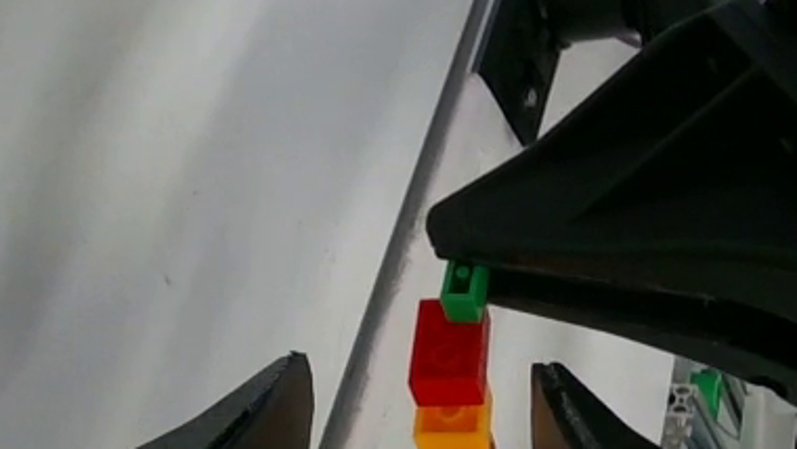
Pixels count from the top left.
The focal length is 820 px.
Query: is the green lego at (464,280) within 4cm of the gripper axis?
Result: Yes
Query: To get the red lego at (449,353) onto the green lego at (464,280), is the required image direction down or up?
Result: Up
